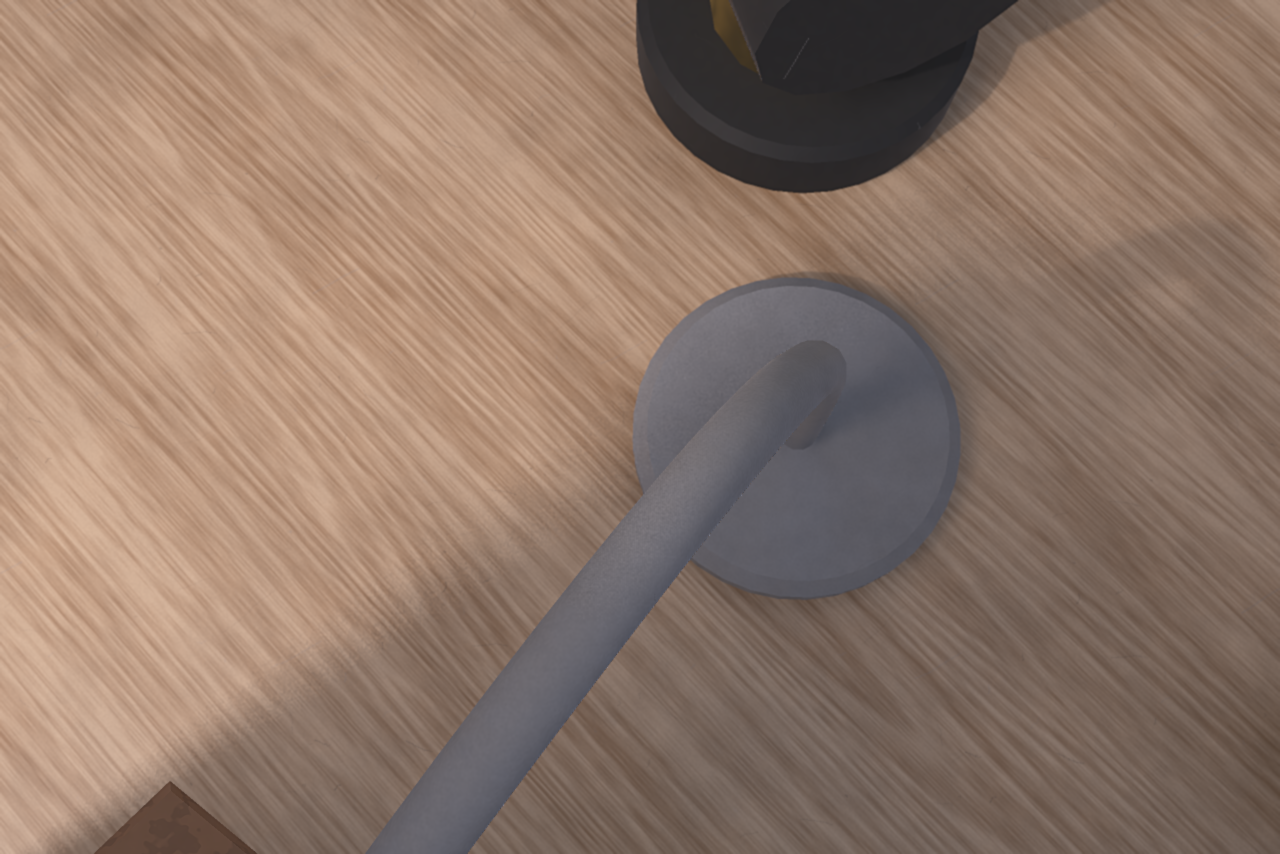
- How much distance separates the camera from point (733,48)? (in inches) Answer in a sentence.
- The depth is 18.6 inches.
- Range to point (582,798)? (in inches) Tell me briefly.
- Around 17.8 inches.
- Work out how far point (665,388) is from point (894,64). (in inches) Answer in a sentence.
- They're about 5.1 inches apart.
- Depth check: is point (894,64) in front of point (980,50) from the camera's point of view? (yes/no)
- Yes
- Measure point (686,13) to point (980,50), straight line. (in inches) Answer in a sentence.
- They're about 4.7 inches apart.
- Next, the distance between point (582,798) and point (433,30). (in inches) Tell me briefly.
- Looks like 11.4 inches.
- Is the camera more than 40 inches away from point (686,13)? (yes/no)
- No
